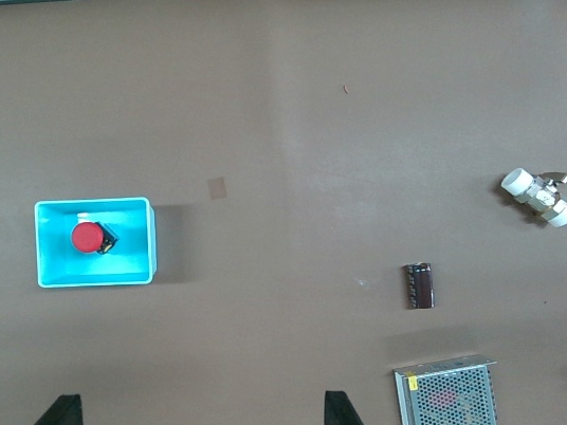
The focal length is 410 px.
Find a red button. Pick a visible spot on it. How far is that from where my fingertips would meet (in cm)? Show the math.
Where the fingertips would meet: at (206, 402), depth ≈ 16.4 cm
Red button: at (88, 235), depth ≈ 49.8 cm
Forward = object depth - fingertip depth = 49.8 - 16.4 = 33.4 cm
Right of the fingertips ≈ -16.4 cm
Down from the fingertips ≈ -7.7 cm
Straight-line distance = √(forward² + right² + down²) = √(33.4² + (-16.4)² + (-7.7)²) = 38.0 cm
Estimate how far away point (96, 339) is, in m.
0.578
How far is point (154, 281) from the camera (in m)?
0.579
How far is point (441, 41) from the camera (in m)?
0.578
